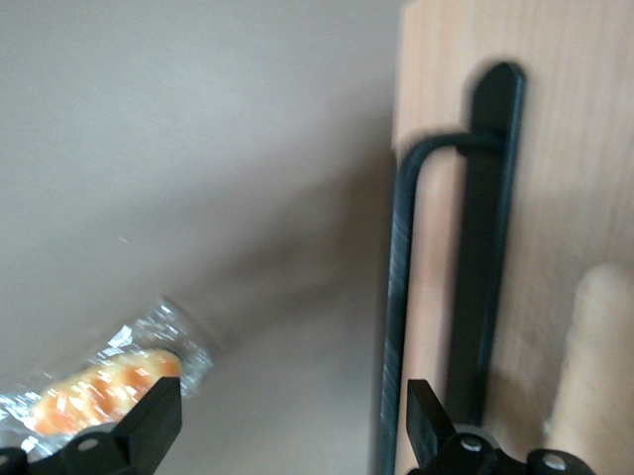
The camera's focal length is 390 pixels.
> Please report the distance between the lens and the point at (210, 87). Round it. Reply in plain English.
12 in.
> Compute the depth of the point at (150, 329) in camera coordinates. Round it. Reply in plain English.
The camera is 14 in from the point at (150, 329).
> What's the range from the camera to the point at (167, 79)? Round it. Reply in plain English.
It's 12 in away.
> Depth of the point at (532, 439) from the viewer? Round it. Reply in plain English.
Looks like 5 in.
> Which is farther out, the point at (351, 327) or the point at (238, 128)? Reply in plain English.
That's the point at (351, 327).
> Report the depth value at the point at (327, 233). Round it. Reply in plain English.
15 in from the camera.
